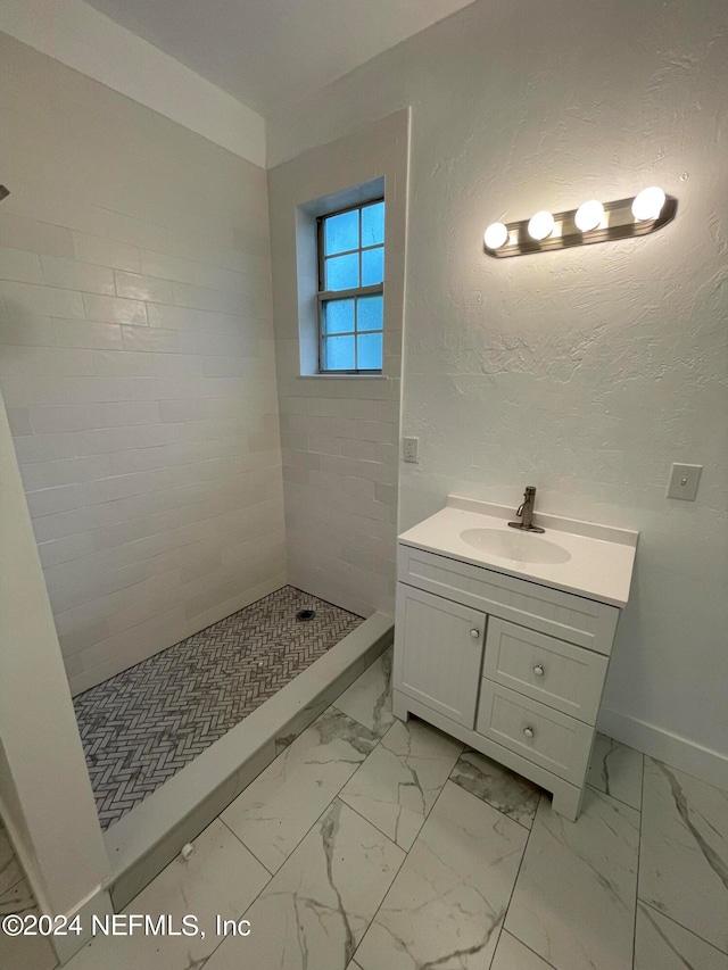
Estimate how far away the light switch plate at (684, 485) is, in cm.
133.5
